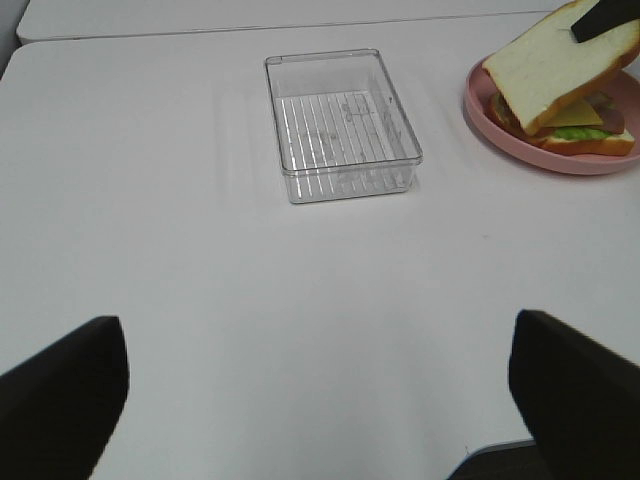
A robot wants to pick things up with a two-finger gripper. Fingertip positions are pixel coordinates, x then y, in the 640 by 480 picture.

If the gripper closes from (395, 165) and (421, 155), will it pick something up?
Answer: No

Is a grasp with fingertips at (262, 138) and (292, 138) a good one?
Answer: Yes

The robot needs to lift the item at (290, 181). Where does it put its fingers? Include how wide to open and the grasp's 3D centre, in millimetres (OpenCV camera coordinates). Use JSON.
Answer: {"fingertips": [[371, 117], [419, 133]], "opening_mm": 55, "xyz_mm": [83, -100, 533]}

